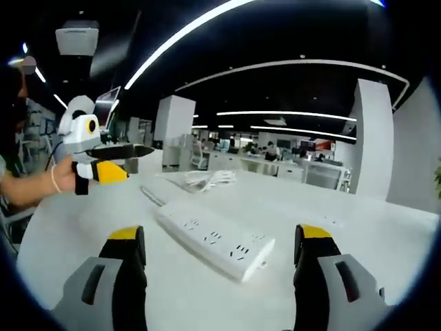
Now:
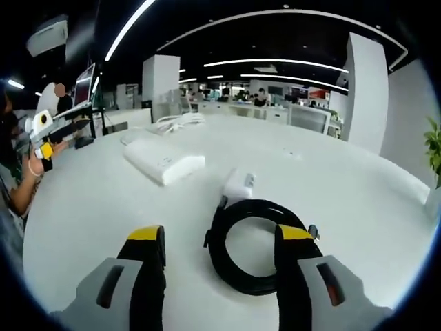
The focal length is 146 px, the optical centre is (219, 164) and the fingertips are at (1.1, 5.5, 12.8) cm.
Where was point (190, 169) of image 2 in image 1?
[263, 257]
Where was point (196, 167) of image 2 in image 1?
[267, 253]
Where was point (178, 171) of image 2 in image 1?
[256, 263]
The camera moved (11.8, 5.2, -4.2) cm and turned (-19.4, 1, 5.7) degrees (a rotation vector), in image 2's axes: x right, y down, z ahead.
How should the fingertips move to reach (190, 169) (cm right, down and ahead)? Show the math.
In image 1: (263, 257)
Lens distortion: too large to triangulate
Estimated depth ≈ 24.2 cm
Right of the camera = (x - centre x) * depth / focal length = (190 - 219) * 24.2 / 146 = -4.8 cm
Down from the camera = (y - centre y) * depth / focal length = (169 - 164) * 24.2 / 146 = 0.8 cm
From the fingertips = (right, down, depth) - fingertips = (-4.8, 0.8, 24.2) - (1.1, 5.5, 12.8) = (-5.9, -4.7, 11.4) cm
Would closing now pinch that exact spot? no
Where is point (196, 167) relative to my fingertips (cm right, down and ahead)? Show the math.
In image 1: (267, 253)
Lens distortion: too large to triangulate
Estimated depth ≈ 25.3 cm
Right of the camera = (x - centre x) * depth / focal length = (196 - 219) * 25.3 / 146 = -4.0 cm
Down from the camera = (y - centre y) * depth / focal length = (167 - 164) * 25.3 / 146 = 0.5 cm
From the fingertips = (right, down, depth) - fingertips = (-4.0, 0.5, 25.3) - (1.1, 5.5, 12.8) = (-5.1, -5.0, 12.5) cm
Would closing now pinch that exact spot? no
